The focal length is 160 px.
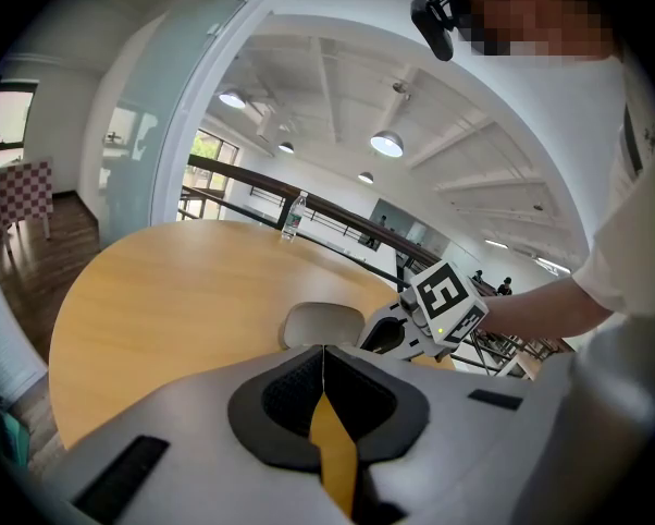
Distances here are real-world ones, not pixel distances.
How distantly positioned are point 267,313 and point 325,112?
17.224 ft

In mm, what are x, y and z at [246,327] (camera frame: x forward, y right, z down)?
(242, -133, 107)

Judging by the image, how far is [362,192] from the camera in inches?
216.68

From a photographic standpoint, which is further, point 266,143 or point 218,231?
point 266,143

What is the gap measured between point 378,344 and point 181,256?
453 mm

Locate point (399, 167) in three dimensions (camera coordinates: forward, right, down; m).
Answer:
(4.993, 2.515, -3.300)

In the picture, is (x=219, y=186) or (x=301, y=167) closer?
(x=219, y=186)

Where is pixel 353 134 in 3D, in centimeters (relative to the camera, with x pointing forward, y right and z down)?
(440.1, 82.7, -403.6)

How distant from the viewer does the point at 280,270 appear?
1.487 feet

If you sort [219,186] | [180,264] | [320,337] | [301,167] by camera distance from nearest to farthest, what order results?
[320,337] < [180,264] < [219,186] < [301,167]

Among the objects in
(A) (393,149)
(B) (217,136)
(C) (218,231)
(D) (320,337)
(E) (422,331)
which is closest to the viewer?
(E) (422,331)

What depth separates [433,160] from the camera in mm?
3860

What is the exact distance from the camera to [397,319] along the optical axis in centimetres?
23.0

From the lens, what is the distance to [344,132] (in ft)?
14.64

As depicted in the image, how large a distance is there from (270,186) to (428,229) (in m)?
6.18

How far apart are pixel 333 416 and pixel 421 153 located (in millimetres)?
5734

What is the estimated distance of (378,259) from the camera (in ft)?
17.45

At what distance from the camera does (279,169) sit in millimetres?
5651

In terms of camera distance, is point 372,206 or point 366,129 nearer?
point 366,129

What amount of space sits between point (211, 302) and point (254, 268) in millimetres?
165

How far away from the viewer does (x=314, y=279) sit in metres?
0.49

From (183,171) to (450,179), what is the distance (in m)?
6.30

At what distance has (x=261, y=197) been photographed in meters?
5.79
